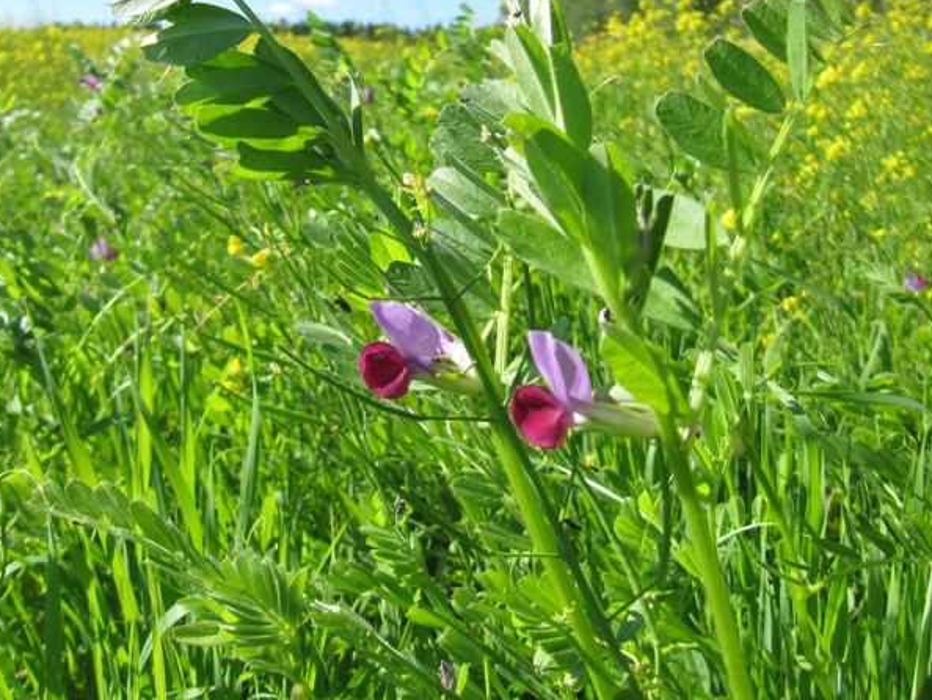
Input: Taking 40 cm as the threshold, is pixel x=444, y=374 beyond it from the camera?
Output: Nope.
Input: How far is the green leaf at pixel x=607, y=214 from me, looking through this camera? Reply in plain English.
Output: Seen from the camera, the green leaf at pixel x=607, y=214 lies at a depth of 22.0 cm.
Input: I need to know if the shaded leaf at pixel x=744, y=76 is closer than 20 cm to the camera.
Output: Nope.
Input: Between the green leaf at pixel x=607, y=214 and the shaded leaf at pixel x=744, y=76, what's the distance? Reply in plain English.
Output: Taking depth into account, the green leaf at pixel x=607, y=214 and the shaded leaf at pixel x=744, y=76 are 8.1 cm apart.
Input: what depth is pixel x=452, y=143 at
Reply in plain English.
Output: Pixel x=452, y=143 is at a depth of 29.1 cm.
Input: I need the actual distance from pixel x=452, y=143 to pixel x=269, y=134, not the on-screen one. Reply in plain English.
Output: Pixel x=452, y=143 and pixel x=269, y=134 are 3.9 cm apart.
